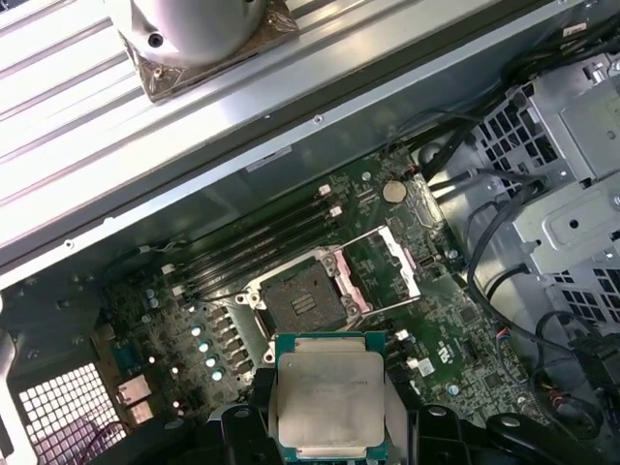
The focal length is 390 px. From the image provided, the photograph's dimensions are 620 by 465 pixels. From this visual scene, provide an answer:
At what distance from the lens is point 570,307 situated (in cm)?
33.3

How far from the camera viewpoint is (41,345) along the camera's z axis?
0.229 metres

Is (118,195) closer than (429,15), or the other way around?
(118,195)

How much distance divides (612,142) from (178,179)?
27.8 centimetres

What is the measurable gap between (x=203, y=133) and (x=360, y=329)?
0.233 meters

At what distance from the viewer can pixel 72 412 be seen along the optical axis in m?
0.251

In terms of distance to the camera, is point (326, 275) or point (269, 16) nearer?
point (326, 275)

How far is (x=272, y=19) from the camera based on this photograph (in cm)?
36.2

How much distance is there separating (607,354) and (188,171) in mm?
286

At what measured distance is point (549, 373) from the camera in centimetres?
33.4

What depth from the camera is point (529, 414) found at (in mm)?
320

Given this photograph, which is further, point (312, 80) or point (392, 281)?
point (312, 80)

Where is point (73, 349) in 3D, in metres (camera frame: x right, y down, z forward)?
(-0.164, 0.079, 0.266)

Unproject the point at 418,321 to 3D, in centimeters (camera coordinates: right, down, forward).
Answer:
(9.4, 7.2, 32.8)

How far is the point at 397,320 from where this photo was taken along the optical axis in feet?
1.022

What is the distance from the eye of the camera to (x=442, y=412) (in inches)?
4.47

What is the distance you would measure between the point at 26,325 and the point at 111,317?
11.5 centimetres

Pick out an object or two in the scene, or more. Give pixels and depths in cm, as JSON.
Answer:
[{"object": "cpu", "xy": [329, 397], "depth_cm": 15.3}]
